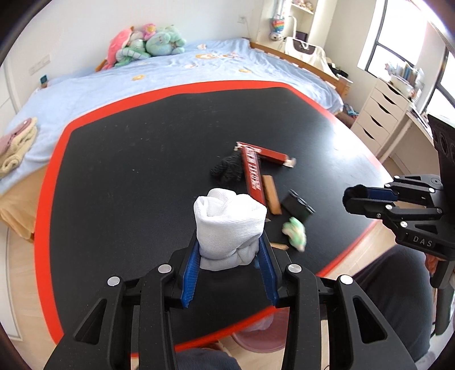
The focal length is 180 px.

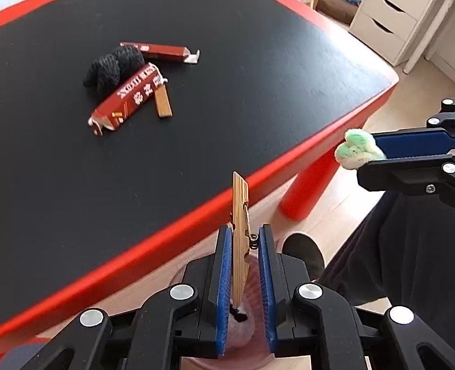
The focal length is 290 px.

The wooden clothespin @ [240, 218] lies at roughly 128mm from the camera.
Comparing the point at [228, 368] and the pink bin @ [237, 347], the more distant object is the pink bin @ [237, 347].
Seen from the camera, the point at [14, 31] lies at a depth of 311mm.
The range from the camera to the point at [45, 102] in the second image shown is 252mm.
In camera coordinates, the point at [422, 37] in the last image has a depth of 1168mm.
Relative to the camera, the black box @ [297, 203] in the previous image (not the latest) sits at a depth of 205mm.
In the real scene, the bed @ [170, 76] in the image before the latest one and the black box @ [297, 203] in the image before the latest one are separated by 738mm, point to point.
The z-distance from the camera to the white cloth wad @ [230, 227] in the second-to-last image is 90mm.
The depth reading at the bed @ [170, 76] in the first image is 609mm.
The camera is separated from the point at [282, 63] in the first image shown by 903mm.
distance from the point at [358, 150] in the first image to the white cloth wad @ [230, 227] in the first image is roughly 418mm
